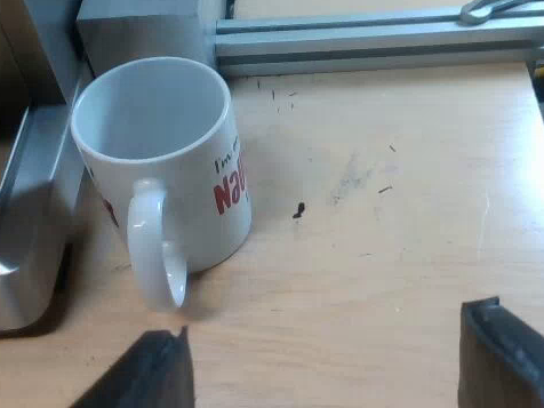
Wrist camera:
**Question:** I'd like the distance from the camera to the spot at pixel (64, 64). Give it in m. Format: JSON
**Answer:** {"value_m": 0.439}

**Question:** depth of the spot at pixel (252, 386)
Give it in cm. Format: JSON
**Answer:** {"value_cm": 36.2}

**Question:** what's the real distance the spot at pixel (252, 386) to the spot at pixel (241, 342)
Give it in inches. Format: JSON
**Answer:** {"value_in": 1.1}

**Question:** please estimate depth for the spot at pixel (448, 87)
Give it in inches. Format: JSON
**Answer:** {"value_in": 19.8}

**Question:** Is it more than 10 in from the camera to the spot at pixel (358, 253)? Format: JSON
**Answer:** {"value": true}

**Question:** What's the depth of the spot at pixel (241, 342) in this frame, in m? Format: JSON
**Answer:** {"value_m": 0.380}

